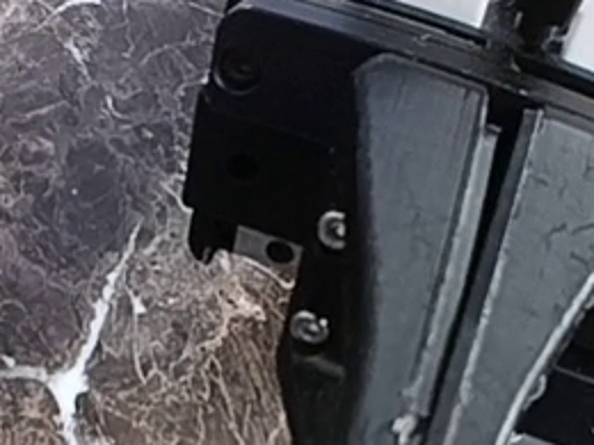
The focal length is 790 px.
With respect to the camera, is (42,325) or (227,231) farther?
(42,325)

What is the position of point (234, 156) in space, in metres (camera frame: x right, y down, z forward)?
(-0.011, -0.012, 0.141)

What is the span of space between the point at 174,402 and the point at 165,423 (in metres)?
0.011

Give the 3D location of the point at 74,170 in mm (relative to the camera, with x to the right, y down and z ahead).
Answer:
(-99, -25, 343)

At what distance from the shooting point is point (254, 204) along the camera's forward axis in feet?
0.478

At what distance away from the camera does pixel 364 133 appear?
0.106 meters

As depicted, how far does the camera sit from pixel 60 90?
0.373 metres

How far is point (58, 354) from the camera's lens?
272 millimetres

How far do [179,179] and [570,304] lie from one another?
0.313 m

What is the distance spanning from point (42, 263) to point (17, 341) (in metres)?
0.041

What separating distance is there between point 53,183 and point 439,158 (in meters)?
0.256

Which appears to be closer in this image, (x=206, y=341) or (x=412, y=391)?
(x=412, y=391)

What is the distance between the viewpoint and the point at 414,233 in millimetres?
96

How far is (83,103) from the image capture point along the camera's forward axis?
0.378 metres

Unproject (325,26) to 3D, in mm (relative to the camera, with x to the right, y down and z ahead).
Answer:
(4, -30, 117)

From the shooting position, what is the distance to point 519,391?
0.283 ft

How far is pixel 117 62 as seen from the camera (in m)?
0.422

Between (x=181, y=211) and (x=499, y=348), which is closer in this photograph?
(x=499, y=348)

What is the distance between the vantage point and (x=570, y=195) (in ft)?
0.333

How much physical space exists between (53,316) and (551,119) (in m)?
0.220

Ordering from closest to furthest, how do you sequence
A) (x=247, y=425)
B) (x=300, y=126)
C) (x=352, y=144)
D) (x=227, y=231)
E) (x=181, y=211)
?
1. (x=352, y=144)
2. (x=300, y=126)
3. (x=227, y=231)
4. (x=247, y=425)
5. (x=181, y=211)

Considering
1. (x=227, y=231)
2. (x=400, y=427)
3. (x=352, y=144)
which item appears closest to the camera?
(x=400, y=427)

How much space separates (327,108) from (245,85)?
14 millimetres
